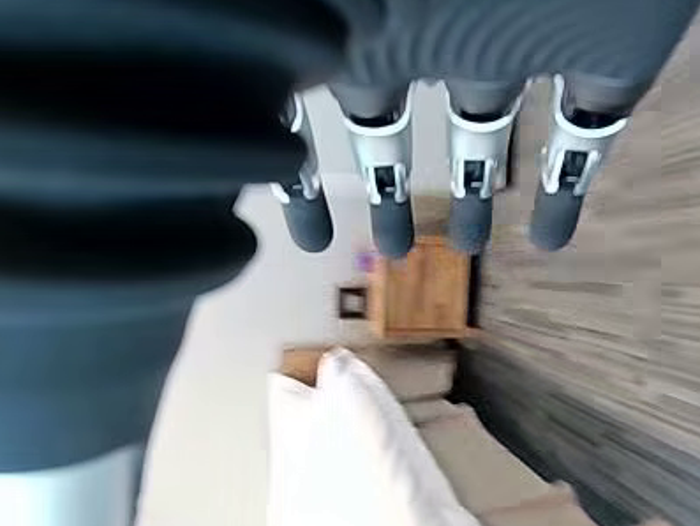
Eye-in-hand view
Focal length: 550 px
I want to know how far the surface at (307, 67) is from the camera. around 74 millimetres
So how far away from us is the surface at (438, 308) in this picture? around 1619 millimetres
If I'm looking through this camera, how far away is the surface at (577, 450)? around 1139 millimetres
Depth to the surface at (632, 412), please. around 989 millimetres
Tell me how far into the scene the surface at (161, 165) sits, measured from the camera. around 68 millimetres
Q: distance between the surface at (632, 412) and the surface at (438, 308)? around 703 millimetres
If you measured from the camera, would the surface at (633, 272) or the surface at (311, 465) be closer? the surface at (633, 272)
